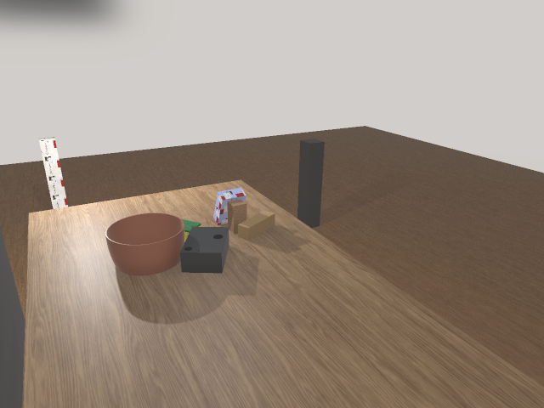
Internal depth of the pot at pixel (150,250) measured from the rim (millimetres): 87
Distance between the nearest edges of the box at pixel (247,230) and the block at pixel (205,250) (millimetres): 55
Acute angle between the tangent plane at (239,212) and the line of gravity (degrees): 0
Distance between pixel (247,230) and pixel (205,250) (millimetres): 194
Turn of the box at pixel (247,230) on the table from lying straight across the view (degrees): 55
